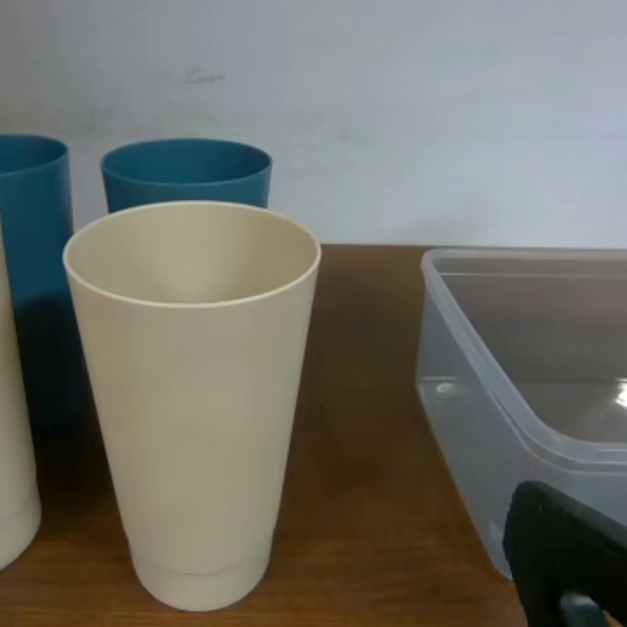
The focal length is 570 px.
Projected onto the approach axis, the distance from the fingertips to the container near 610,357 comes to 11.2 inches.
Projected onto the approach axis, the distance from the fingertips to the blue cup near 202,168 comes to 10.5 inches.
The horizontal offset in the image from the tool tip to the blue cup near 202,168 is 0.9 inches left.
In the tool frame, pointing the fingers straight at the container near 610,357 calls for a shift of 10.6 inches right and 5.3 inches down.
